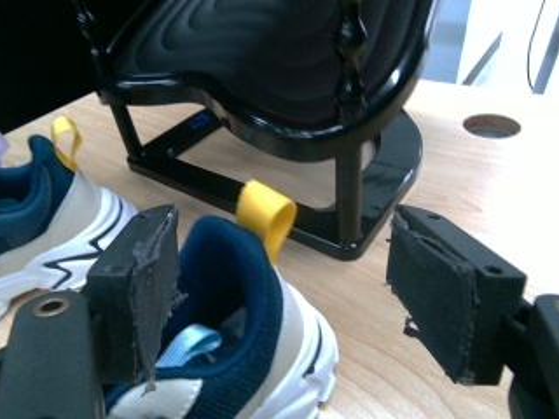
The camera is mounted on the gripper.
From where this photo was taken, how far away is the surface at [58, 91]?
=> 0.669 m
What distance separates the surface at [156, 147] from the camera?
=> 0.403 m
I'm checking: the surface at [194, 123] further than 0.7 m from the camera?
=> No
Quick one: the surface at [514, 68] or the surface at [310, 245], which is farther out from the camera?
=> The surface at [514, 68]
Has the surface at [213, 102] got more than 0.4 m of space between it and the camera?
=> No
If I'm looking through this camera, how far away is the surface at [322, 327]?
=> 0.204 m
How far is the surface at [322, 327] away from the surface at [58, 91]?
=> 0.694 m
